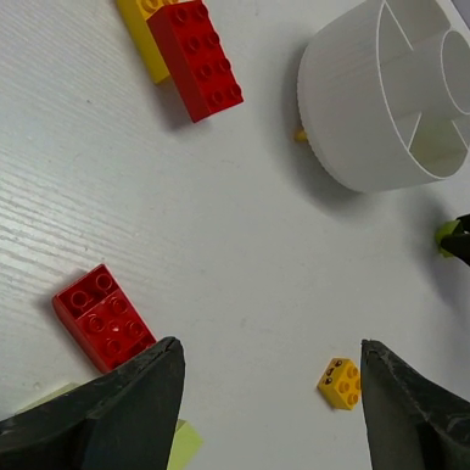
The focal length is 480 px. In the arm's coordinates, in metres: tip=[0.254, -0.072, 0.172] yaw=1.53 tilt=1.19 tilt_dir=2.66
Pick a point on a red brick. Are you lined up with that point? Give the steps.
Red brick: at (105, 317)
Where the gripper would land if lowered vertically: (63, 349)
Error right in the image ≈ 0.013 m
Error up in the image ≈ 0.018 m
Image right, in the arm's axes = (cos(yaw), sin(yaw)) = (cos(1.53), sin(1.53)) = (0.041, 0.999)
Image up, in the arm's axes = (-sin(yaw), cos(yaw)) = (-0.999, 0.041)
Move = error right × image right + error up × image up = 0.013 × (0.041, 0.999) + 0.018 × (-0.999, 0.041) = (-0.017, 0.014) m
New position = tip + move = (0.254, -0.072) + (-0.017, 0.014) = (0.237, -0.058) m
Length of the move = √((-0.017)² + 0.014²) = 0.022 m
Lined up (within 0.02 m)? 0.022 ≥ 0.02, so no
